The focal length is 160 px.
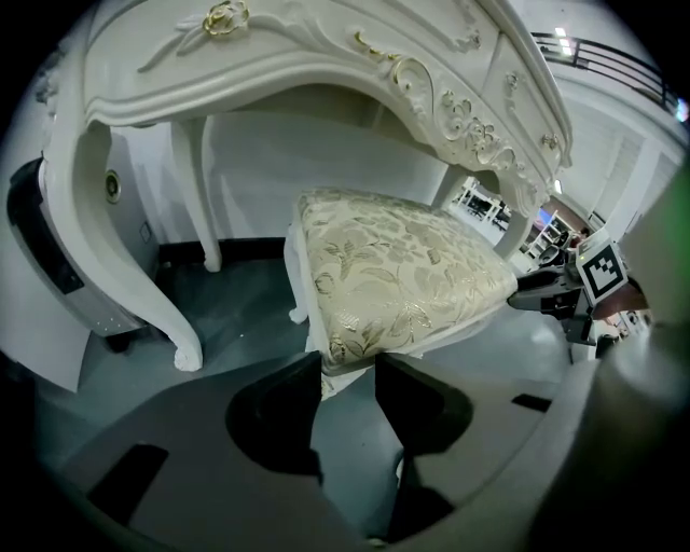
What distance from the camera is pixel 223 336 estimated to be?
15.92 inches

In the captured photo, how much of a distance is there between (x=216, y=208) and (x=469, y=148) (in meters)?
0.681

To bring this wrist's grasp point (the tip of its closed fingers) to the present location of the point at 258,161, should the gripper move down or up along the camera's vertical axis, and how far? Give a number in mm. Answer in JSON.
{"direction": "up", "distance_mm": 400}

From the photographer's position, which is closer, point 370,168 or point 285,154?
point 285,154

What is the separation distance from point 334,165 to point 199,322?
683 mm

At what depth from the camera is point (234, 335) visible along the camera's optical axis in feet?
1.368

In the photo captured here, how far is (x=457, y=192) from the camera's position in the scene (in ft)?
1.873

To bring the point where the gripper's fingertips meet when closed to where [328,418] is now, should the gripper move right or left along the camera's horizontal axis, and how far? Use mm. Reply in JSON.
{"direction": "left", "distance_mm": 57}

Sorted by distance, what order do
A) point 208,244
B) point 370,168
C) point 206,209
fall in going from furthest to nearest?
point 370,168 → point 208,244 → point 206,209

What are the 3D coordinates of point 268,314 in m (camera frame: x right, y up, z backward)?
(-0.255, -0.132, -0.495)

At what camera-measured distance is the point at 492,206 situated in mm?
3370

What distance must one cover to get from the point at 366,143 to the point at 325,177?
18.0cm

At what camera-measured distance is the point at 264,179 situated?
0.451 metres

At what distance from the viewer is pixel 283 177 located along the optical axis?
0.466 metres

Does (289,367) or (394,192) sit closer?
(289,367)

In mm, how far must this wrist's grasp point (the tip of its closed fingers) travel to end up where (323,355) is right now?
31

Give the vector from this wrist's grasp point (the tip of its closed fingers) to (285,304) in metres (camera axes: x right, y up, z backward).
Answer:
(-0.220, -0.051, -0.423)

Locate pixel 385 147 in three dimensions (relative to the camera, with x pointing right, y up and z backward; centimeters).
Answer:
(13.5, 44.6, -47.7)

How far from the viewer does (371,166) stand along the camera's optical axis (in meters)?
0.522

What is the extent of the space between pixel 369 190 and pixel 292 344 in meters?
0.613

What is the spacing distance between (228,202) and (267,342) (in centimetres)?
48.1

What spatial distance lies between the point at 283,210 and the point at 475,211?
17.572 feet

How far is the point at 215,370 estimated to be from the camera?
33.7 centimetres

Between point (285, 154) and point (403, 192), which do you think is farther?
point (403, 192)

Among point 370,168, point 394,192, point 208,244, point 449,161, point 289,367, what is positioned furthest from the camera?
point 394,192

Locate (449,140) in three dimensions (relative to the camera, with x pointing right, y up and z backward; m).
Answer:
(0.112, 0.147, -0.131)

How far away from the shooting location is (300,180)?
1.618ft
